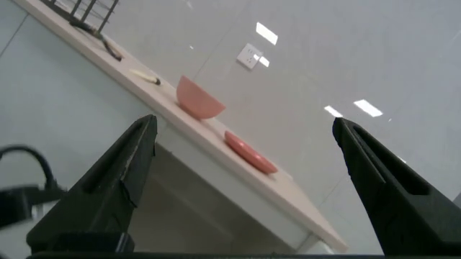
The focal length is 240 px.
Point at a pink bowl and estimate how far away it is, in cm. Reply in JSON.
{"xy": [199, 104], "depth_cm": 58.2}
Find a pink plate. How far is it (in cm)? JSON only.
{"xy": [258, 161], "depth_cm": 53.8}
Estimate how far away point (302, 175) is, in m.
1.010
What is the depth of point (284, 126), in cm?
101.7
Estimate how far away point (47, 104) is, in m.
0.506
